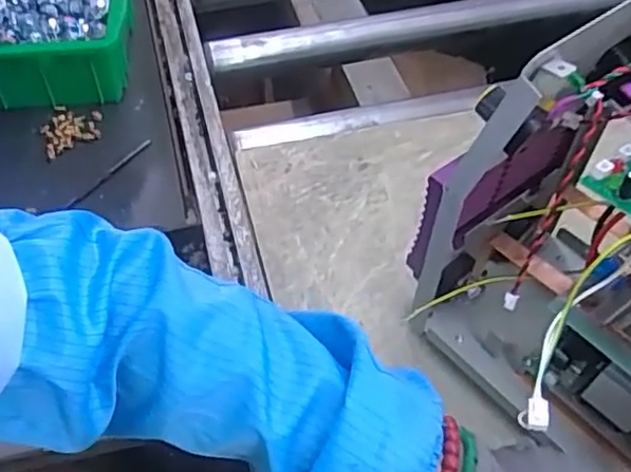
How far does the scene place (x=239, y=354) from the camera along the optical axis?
0.304m

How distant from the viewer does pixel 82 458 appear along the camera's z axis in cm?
82.0

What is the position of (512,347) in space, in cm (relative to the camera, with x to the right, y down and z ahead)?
(13.7, 7.9, 46.3)

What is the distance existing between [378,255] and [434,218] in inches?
5.48

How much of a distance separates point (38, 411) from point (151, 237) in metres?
0.099

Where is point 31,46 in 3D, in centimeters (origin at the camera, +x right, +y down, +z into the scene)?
(-25.2, -16.7, 56.5)

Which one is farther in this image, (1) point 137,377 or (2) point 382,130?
(2) point 382,130

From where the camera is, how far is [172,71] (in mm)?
675

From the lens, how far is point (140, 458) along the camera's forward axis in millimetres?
829

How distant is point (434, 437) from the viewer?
1.011 ft

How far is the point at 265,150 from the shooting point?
0.612 m

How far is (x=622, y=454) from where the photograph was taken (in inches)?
16.08

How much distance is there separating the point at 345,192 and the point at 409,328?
5.83 inches

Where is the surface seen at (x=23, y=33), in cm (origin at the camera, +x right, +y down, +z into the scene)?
(-26.7, -18.5, 58.4)

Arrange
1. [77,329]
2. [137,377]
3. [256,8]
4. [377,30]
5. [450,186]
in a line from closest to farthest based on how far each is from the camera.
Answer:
[77,329] → [137,377] → [450,186] → [377,30] → [256,8]

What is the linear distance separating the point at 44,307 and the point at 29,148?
1.244 ft

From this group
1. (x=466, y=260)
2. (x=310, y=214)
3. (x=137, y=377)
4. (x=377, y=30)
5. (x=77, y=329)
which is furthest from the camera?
(x=377, y=30)

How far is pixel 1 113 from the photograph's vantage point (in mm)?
623

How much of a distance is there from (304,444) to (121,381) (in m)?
0.096

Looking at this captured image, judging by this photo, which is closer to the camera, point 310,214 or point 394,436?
point 394,436

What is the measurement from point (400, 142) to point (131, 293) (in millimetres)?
366

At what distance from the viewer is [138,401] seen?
12.38 inches

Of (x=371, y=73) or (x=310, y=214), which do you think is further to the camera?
(x=371, y=73)
